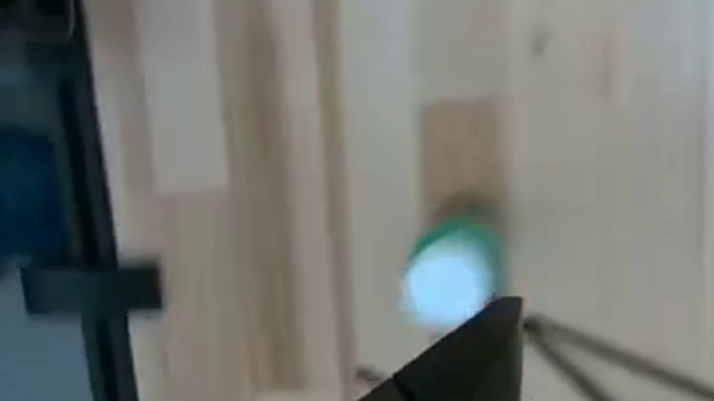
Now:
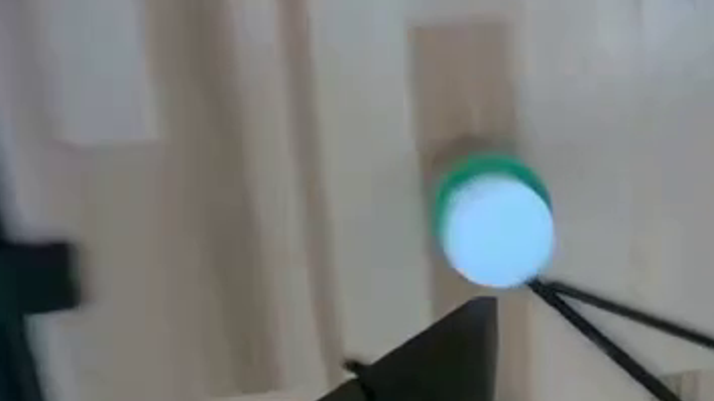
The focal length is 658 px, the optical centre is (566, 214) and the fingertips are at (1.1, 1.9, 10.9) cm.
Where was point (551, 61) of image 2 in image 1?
[533, 133]
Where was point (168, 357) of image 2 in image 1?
[224, 358]
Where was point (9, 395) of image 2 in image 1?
[107, 379]
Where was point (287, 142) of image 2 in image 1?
[320, 191]
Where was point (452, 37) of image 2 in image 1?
[453, 112]
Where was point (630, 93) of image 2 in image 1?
[600, 161]
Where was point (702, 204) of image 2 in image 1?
[664, 258]
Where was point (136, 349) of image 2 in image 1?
[201, 351]
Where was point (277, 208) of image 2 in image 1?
[310, 242]
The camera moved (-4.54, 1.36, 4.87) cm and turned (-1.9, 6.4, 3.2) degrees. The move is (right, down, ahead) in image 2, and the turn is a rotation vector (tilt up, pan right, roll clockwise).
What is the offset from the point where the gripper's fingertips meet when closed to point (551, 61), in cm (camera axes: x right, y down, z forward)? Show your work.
Same point in image 1: (533, 133)
Lens distortion: small
Without the rotation = (533, 133) rotated by (1.9, -6.4, -3.2) degrees = (453, 114)
Disparity in x = 453 - 551 = -98 px
Pixels from centre = 453 - 566 = -113 px
Depth = (focal length · move right - pixels from centre · move ahead) / disparity = (658 · (-4.54) - (-113) · 4.87) / (-98) = (-2987.32 - (-550.31)) / (-98) = -2437.01 / (-98) = 24.9 cm
Right of the camera = (x - centre x) · depth / focal length = (551 - 566) · 24.9 / 658 = -0.6 cm
Down from the camera = (y - centre y) · depth / focal length = (61 - 214) · 24.9 / 658 = -5.8 cm
Offset = (right, down, depth) - fingertips = (-0.6, -5.8, 24.9) - (1.1, 1.9, 10.9) = (-1.7, -7.7, 14.0) cm
Would the fingertips close on that exact spot? no
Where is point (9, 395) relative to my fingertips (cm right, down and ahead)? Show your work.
Same point in image 1: (107, 379)
Lens distortion: small
Without the rotation = (107, 379) rotated by (1.9, -6.4, -3.2) degrees = (4, 399)
Disparity in x = 4 - 9 = -5 px, too small to triangulate
Estimated depth ≈ 23.8 cm
Right of the camera ≈ -20.4 cm
Down from the camera ≈ 6.6 cm
Offset = (right, down, depth) - fingertips = (-20.4, 6.6, 23.8) - (1.1, 1.9, 10.9) = (-21.5, 4.7, 12.9) cm
Would the fingertips close on that exact spot? no
